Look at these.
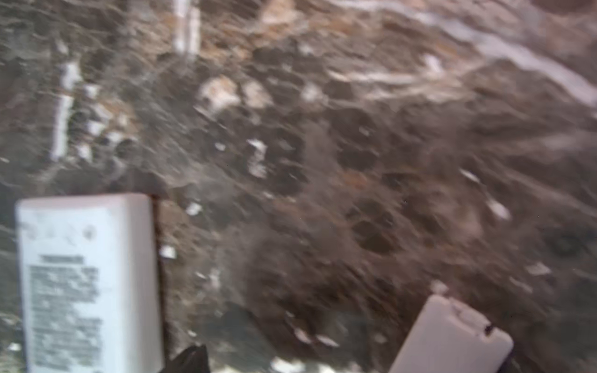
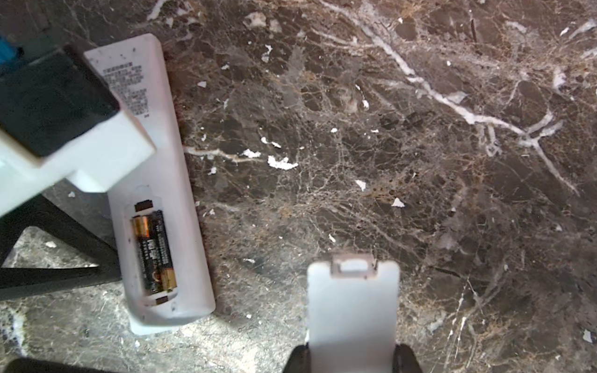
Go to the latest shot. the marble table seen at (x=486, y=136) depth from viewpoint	20 cm.
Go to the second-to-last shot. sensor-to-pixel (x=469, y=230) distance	9 cm.
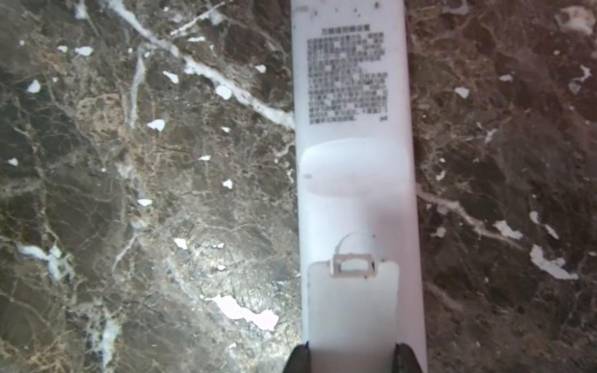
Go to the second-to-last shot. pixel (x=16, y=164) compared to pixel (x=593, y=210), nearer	Pixel (x=16, y=164).
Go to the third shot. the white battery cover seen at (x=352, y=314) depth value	9 cm.
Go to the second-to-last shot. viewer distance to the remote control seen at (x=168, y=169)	22 cm.
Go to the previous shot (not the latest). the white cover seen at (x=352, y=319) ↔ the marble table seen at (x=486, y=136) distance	18 cm.
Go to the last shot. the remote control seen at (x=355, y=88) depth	12 cm.
